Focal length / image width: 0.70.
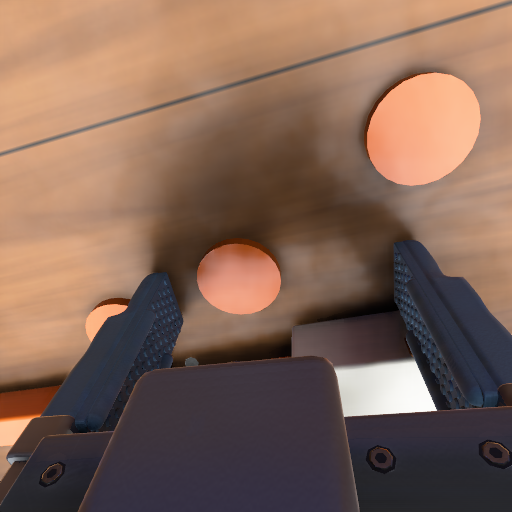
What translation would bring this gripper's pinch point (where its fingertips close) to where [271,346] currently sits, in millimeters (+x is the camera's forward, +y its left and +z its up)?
(21, 3, -32)

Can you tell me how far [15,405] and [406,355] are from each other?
0.198 metres

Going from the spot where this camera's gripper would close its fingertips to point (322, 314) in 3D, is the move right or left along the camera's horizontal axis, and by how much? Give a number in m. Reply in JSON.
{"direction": "right", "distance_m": 0.020}

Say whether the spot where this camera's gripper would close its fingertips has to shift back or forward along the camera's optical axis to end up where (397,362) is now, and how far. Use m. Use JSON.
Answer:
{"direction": "back", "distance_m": 0.021}

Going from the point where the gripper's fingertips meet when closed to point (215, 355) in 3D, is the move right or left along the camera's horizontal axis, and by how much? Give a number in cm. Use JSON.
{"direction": "left", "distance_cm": 3.1}

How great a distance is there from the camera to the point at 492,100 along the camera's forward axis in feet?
0.389

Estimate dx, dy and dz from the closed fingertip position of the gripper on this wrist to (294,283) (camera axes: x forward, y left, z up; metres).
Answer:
(0.002, -0.007, 0.000)

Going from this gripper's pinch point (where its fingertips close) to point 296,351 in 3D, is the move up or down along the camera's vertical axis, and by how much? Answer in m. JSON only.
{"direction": "down", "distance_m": 0.028}

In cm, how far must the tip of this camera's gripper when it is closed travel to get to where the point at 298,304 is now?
1.5

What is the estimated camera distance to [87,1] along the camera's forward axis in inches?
4.41

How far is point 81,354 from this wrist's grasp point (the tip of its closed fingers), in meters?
0.114

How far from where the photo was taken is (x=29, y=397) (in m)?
0.195

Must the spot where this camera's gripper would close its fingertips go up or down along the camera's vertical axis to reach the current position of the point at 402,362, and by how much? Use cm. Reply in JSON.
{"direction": "down", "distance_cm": 2.8}

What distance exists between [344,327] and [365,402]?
3.1cm

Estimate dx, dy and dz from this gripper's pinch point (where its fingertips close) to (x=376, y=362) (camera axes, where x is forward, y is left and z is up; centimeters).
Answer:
(-1.9, -3.6, -2.8)

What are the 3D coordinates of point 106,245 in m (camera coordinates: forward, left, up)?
(0.155, 0.064, 0.005)

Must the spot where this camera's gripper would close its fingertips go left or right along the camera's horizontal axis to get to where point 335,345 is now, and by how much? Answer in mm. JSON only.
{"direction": "right", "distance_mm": 23}

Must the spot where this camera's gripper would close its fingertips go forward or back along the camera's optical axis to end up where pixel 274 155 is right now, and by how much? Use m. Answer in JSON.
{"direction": "back", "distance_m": 0.025}

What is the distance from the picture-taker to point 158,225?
0.149m

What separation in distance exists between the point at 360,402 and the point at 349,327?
3.1 centimetres
